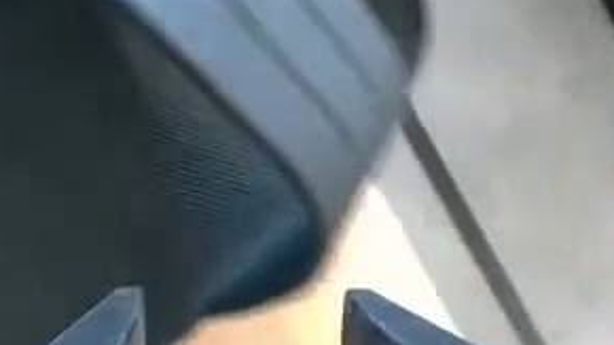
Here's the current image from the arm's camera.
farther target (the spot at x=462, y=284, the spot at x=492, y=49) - The spot at x=492, y=49
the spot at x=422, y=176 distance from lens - 6.0 feet
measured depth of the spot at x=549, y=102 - 7.4 feet
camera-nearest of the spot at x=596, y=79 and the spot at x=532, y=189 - The spot at x=532, y=189
